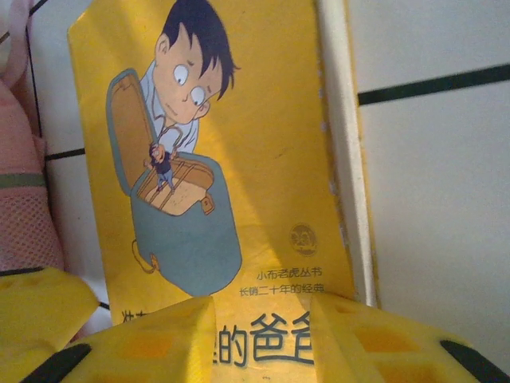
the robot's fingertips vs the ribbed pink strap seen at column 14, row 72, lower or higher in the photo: lower
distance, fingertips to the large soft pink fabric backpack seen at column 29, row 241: 181mm
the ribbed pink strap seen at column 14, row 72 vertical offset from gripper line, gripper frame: 50mm up
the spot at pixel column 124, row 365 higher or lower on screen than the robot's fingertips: lower
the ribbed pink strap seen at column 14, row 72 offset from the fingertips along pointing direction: 187mm
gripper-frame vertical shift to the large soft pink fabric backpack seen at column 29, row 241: 43mm down
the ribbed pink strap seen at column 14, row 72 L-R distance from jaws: 187mm to the left
